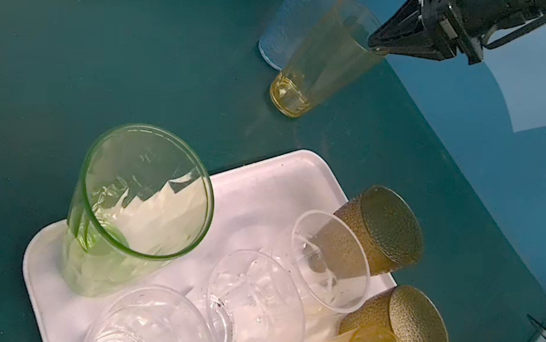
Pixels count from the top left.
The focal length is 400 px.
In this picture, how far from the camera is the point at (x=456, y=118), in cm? 79.2 centimeters.
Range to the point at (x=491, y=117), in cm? 75.9 centimeters.
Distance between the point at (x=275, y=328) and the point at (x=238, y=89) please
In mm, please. 267 millimeters.
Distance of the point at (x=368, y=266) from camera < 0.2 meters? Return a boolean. False
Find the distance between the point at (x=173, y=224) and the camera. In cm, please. 26.7 centimeters.
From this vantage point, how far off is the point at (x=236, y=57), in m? 0.538 meters.
